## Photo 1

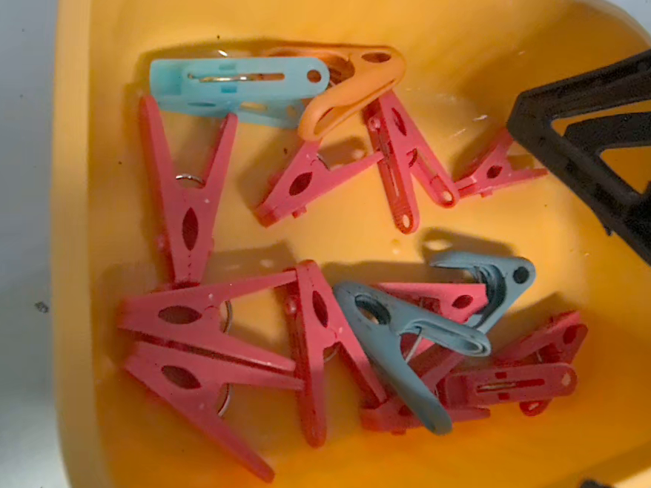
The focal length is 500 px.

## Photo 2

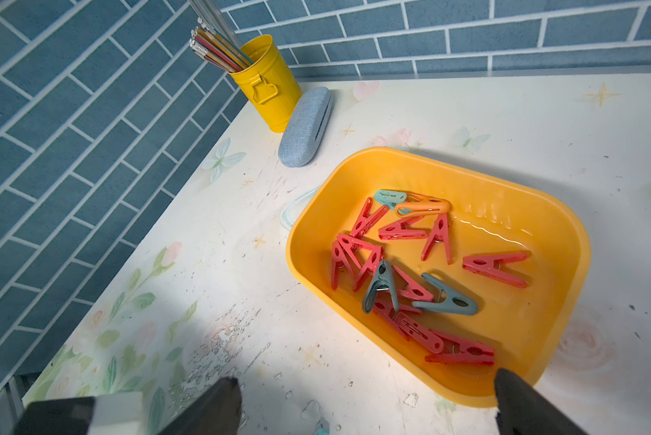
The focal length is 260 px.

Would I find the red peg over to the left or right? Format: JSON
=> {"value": "right"}
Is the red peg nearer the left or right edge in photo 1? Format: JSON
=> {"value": "left"}
